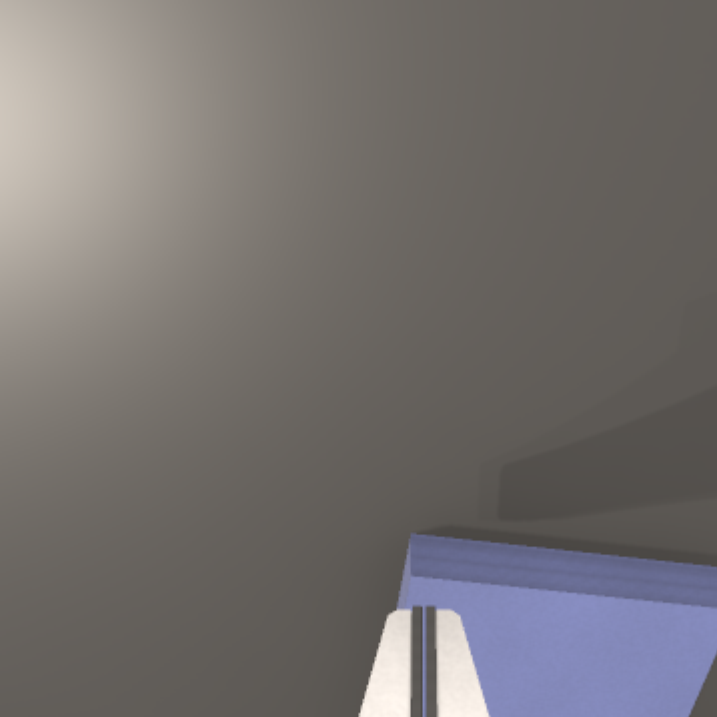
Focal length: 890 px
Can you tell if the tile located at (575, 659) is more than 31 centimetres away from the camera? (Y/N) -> N
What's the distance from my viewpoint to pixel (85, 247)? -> 12.0 centimetres
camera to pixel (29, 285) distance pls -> 12.3 centimetres
